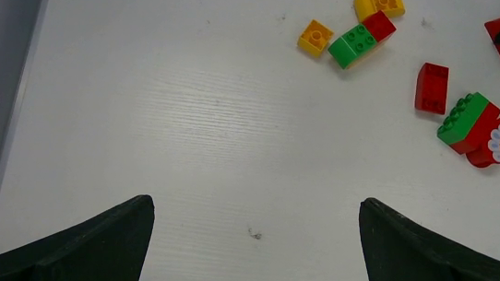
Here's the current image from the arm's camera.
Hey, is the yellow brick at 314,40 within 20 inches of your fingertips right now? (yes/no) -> Yes
